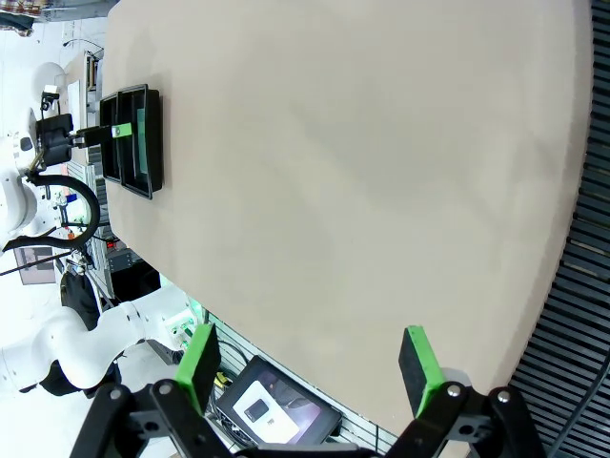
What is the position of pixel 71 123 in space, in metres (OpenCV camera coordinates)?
(-0.423, -0.209, 0.494)

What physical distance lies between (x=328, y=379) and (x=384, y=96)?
311 mm

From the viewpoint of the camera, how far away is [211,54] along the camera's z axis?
1.266ft

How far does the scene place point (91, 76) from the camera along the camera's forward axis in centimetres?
150.2

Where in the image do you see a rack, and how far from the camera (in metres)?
(581, 314), 0.167 metres

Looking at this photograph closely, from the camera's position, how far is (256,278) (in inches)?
16.80

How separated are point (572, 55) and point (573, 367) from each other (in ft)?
0.698

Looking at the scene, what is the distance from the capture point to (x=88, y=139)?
482mm

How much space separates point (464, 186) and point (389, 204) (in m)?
0.068

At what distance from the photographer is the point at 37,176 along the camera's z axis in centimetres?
46.6

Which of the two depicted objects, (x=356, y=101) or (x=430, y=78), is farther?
(x=356, y=101)

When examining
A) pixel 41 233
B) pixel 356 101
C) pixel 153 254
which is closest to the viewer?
pixel 356 101

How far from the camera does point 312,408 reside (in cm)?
60.8

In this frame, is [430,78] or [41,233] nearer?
[430,78]

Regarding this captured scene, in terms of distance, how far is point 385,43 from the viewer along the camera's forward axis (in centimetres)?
23.9

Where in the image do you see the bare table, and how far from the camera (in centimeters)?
[362,191], 29.2 centimeters

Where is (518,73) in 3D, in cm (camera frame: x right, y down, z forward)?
(14.6, -11.2, 18.0)

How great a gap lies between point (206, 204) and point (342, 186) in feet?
0.772

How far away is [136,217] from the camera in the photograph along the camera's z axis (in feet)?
2.192
